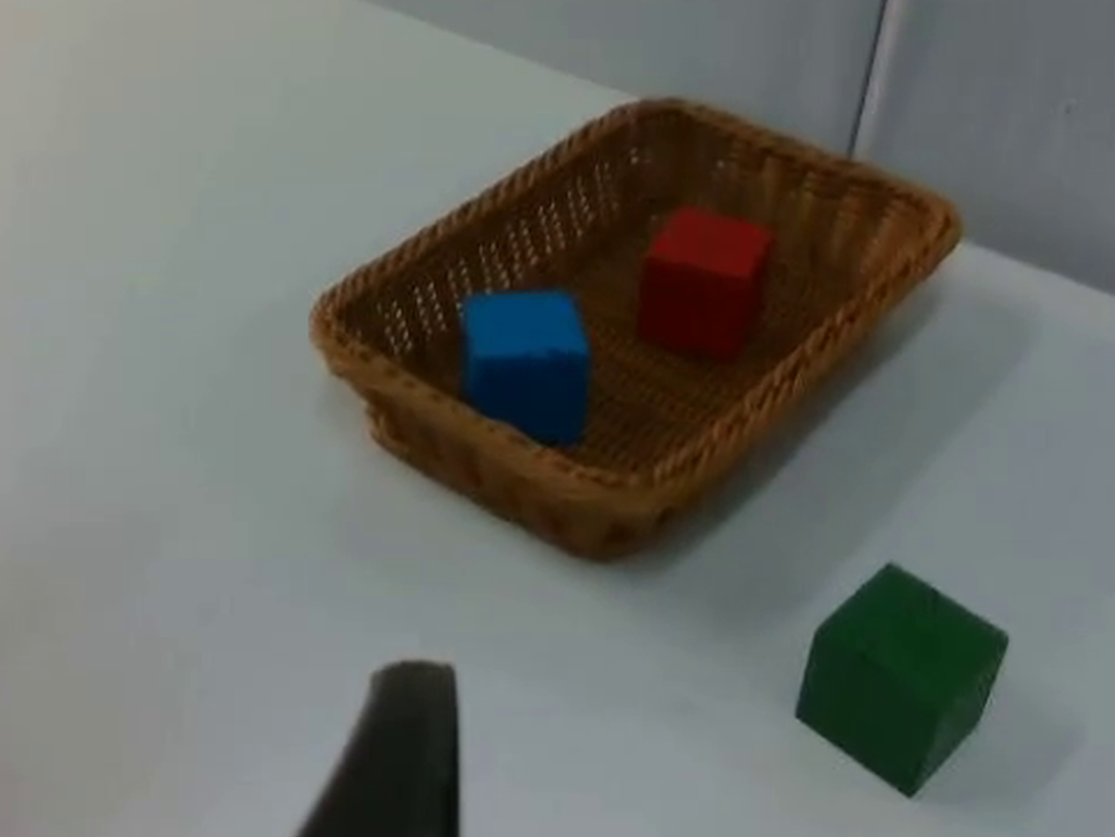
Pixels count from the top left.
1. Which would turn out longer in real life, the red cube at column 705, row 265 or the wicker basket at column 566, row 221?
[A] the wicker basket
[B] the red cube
[A]
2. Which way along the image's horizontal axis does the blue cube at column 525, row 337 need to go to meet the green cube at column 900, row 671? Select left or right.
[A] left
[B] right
[B]
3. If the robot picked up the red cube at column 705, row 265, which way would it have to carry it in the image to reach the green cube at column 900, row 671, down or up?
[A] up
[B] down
[B]
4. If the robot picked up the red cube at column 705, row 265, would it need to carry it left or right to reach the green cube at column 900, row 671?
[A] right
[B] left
[A]
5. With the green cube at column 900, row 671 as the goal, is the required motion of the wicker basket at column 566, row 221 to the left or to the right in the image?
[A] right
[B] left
[A]
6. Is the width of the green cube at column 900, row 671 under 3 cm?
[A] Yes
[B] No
[B]
